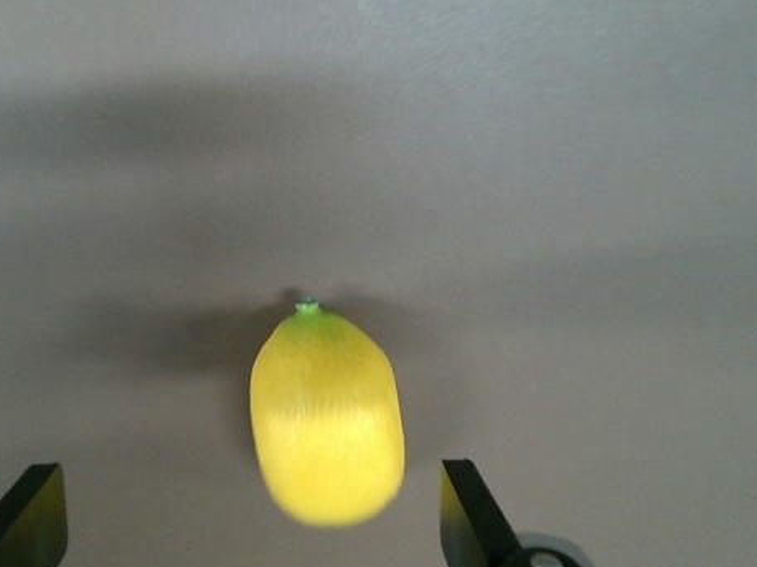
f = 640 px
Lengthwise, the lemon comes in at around 0.09 m.
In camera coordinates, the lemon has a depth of 0.23 m.
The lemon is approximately 0.06 m in width.
